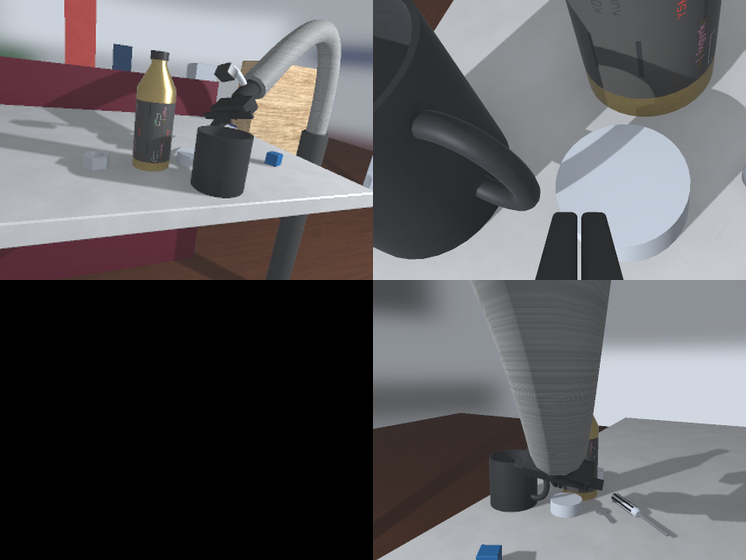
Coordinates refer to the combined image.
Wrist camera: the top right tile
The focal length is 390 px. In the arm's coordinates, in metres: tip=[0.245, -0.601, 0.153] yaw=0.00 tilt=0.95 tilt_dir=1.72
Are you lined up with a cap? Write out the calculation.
Cap: at (628, 187)
Where the gripper would land if lowered straight down: (609, 279)
Offset right in the image ≈ 0.011 m
Offset up in the image ≈ 0.030 m
Image right, in the arm's axes = (cos(yaw), sin(yaw)) = (cos(0.00), sin(0.00)) = (1.000, 0.000)
Image up, in the arm's axes = (-sin(yaw), cos(yaw)) = (0.000, 1.000)
Move = offset right * image right + offset up * image up = 0.011 * (1.000, 0.000) + 0.030 * (0.000, 1.000) = (0.011, 0.030) m
New position = tip + move = (0.245, -0.601) + (0.011, 0.030) = (0.256, -0.571) m
Length of the move = sqrt(0.011^2 + 0.030^2) = 0.032 m
Lined up (within 0.02 m)? 0.032 >= 0.02, so no
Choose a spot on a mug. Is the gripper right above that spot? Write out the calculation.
Mug: at (385, 146)
Where the gripper would land if lowered straight down: (609, 279)
Offset right in the image ≈ -0.059 m
Offset up in the image ≈ 0.026 m
Image right, in the arm's axes = (cos(yaw), sin(yaw)) = (cos(0.00), sin(0.00)) = (1.000, 0.000)
Image up, in the arm's axes = (-sin(yaw), cos(yaw)) = (0.000, 1.000)
Move = offset right * image right + offset up * image up = -0.059 * (1.000, 0.000) + 0.026 * (0.000, 1.000) = (-0.059, 0.026) m
New position = tip + move = (0.245, -0.601) + (-0.059, 0.026) = (0.186, -0.575) m
Length of the move = sqrt((-0.059)^2 + 0.026^2) = 0.064 m
Lined up (within 0.02 m)? 0.064 >= 0.02, so no
